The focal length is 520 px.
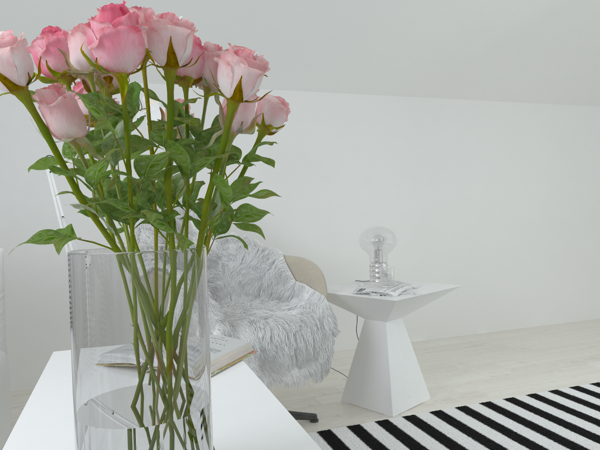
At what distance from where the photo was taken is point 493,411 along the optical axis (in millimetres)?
2203

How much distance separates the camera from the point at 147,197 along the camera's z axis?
591mm

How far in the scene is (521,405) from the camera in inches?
89.2

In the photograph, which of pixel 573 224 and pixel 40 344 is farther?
pixel 573 224

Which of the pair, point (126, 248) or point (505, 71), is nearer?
point (126, 248)

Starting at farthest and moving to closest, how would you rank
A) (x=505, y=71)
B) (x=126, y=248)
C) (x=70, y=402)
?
(x=505, y=71) > (x=70, y=402) > (x=126, y=248)

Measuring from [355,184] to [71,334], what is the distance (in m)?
2.81

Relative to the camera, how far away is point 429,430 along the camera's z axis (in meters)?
2.03

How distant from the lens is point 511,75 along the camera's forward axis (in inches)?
136

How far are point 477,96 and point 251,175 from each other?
169cm

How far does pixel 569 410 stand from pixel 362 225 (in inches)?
61.5

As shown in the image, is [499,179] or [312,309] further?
[499,179]

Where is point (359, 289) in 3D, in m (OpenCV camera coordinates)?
(0.26, 0.28, 2.23)

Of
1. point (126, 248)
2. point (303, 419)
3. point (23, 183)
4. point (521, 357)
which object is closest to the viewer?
point (126, 248)

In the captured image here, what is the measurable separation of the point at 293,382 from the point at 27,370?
1.61 metres

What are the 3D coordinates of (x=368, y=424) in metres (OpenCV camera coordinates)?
(0.28, 0.81, 2.11)

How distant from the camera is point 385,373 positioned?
224cm

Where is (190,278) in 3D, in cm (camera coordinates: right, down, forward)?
(-13, 6, 60)

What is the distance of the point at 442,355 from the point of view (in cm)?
309

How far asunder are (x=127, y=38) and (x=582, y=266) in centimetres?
416

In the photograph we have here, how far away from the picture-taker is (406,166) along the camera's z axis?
3.43m

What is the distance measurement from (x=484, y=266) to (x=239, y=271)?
6.52 feet

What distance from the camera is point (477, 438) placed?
1.95 m
